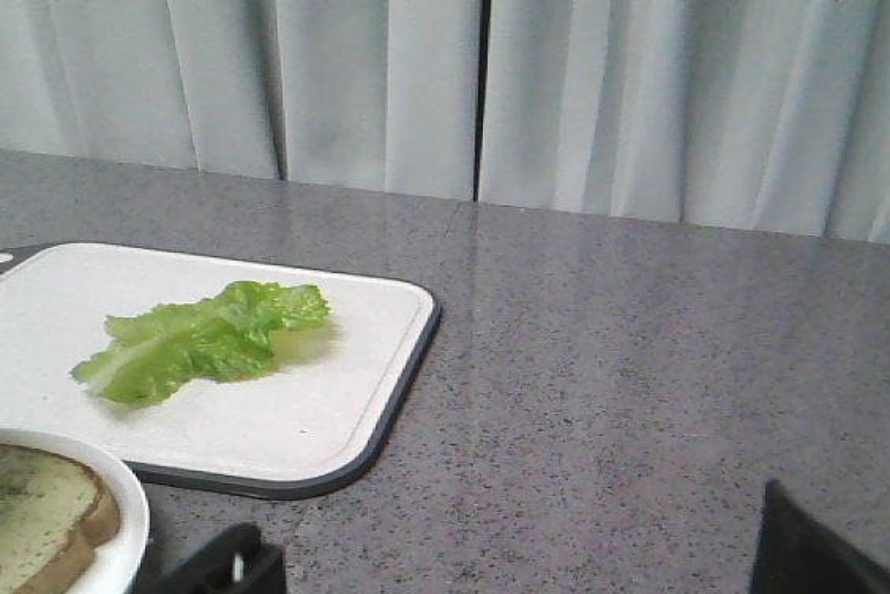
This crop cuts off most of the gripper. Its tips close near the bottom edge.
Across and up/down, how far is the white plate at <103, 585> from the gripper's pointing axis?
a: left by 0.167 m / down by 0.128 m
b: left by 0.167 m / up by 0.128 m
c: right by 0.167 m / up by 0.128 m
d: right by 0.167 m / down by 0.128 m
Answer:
a
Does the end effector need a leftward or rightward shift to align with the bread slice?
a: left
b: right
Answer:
a
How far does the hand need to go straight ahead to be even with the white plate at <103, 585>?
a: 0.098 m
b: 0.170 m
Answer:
b
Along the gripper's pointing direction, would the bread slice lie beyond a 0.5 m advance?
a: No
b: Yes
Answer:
a
